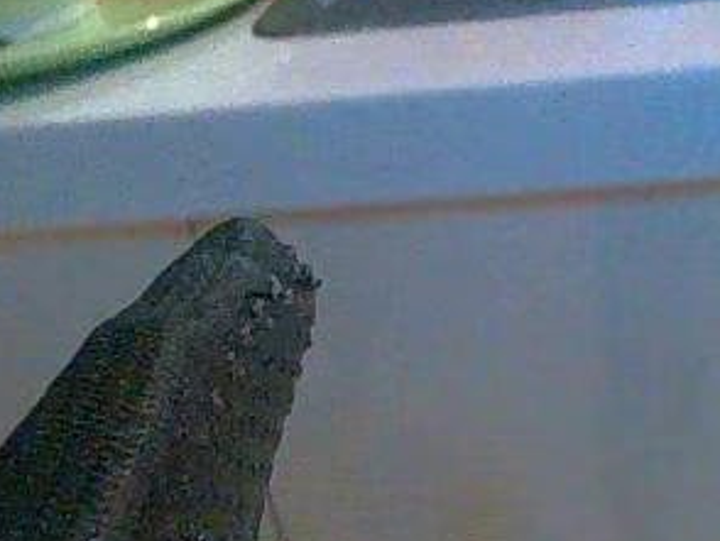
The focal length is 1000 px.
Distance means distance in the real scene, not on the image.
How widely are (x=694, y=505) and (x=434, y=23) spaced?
198mm

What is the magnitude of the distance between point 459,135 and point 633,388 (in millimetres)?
111

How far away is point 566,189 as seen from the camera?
0.947 ft

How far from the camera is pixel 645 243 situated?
11.76 inches

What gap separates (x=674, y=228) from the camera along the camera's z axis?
29.4 cm

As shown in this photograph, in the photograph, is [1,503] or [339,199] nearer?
[1,503]

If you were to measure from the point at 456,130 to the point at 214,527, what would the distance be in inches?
8.55

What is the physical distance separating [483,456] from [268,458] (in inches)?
10.81

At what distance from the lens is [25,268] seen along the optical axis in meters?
0.337

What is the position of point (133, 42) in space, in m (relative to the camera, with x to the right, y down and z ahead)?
(-0.076, -0.077, 0.343)

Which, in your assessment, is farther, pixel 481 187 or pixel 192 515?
pixel 481 187

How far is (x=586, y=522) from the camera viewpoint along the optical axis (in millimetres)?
368

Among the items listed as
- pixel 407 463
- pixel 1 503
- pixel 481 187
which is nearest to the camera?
pixel 1 503

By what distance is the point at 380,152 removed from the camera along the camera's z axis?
29.2 cm

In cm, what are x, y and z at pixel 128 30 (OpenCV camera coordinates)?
(-7.5, -7.9, 33.4)

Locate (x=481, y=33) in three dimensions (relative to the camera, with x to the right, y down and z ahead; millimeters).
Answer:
(40, -78, 323)

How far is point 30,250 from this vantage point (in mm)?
332

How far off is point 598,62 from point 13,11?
206 millimetres

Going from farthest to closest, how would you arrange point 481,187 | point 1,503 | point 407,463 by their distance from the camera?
point 407,463 > point 481,187 > point 1,503

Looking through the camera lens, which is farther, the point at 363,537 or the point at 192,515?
the point at 363,537

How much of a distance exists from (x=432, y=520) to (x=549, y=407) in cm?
7.1

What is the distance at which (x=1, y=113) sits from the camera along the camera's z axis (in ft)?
1.044

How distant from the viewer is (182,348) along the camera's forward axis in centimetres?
8.0
